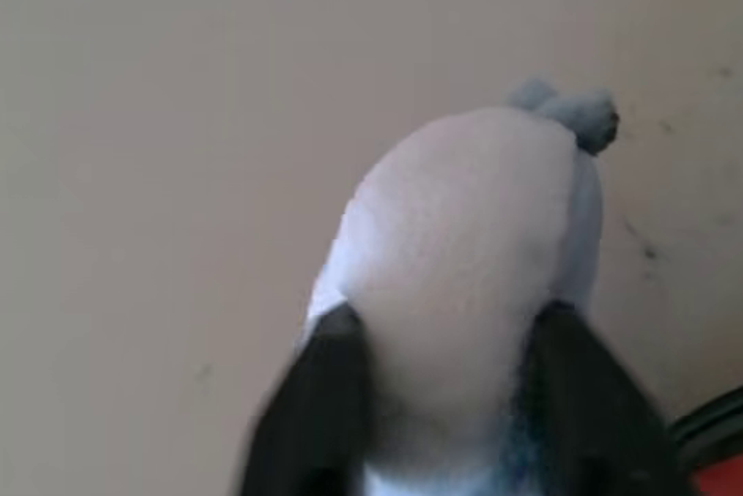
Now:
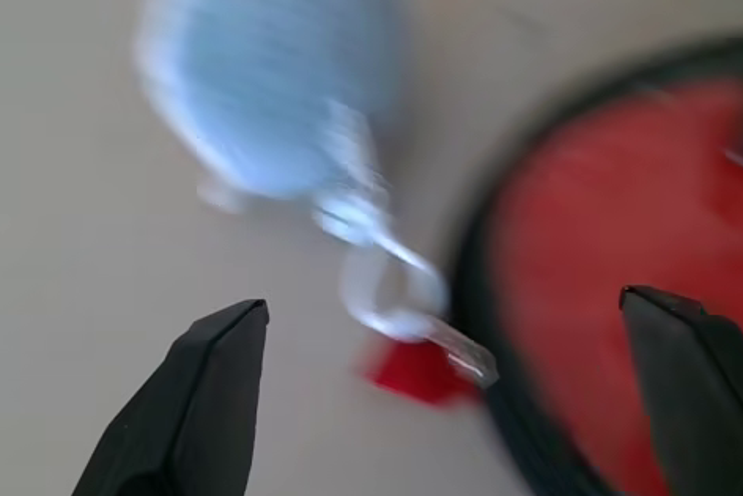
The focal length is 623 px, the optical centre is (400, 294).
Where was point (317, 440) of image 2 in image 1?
out of view
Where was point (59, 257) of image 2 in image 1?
out of view
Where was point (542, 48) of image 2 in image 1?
[656, 298]
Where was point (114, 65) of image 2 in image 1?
[192, 301]
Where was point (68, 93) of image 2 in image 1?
[150, 336]
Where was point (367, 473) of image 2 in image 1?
out of view
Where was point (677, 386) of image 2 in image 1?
on the gripper
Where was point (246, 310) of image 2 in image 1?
on the gripper
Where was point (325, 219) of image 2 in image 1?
out of view
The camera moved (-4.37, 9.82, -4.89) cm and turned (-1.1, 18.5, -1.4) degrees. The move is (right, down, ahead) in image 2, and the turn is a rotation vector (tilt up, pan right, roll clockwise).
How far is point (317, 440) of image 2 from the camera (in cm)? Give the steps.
In image 1: out of view, so can't triangulate
Depth by eye ≈ 17.7 cm
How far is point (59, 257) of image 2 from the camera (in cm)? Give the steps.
In image 1: out of view, so can't triangulate
Depth by eye ≈ 22.2 cm
